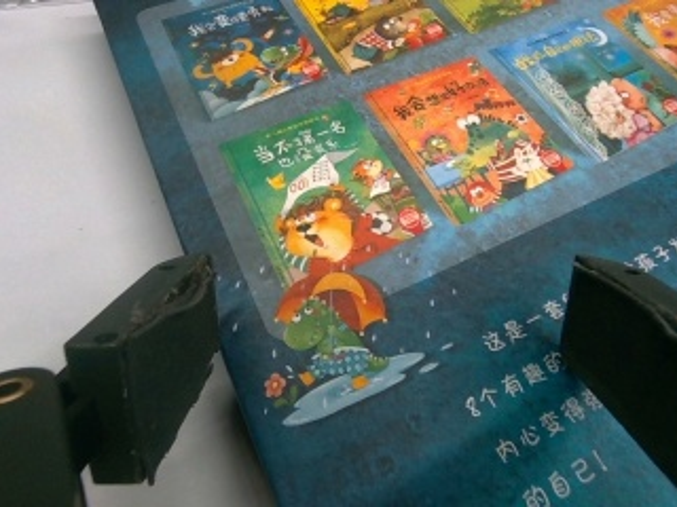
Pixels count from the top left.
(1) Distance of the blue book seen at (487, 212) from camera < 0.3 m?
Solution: yes
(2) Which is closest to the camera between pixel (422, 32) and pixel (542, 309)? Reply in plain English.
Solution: Comparing pixel (422, 32) with pixel (542, 309), the nearer to the camera is pixel (542, 309).
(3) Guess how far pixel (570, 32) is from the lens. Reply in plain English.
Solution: The distance from the camera to pixel (570, 32) is 0.172 m.
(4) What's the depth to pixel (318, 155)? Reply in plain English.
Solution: In this image, the depth of pixel (318, 155) is roughly 0.140 m.
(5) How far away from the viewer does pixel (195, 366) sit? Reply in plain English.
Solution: From the viewpoint of this photo, pixel (195, 366) is 0.084 m away.
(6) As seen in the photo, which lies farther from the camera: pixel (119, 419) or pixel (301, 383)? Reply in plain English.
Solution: Of pixel (119, 419) and pixel (301, 383), the more remote from the camera is pixel (301, 383).
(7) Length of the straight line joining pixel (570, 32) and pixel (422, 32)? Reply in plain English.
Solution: Between pixel (570, 32) and pixel (422, 32), the distance is 0.056 m.
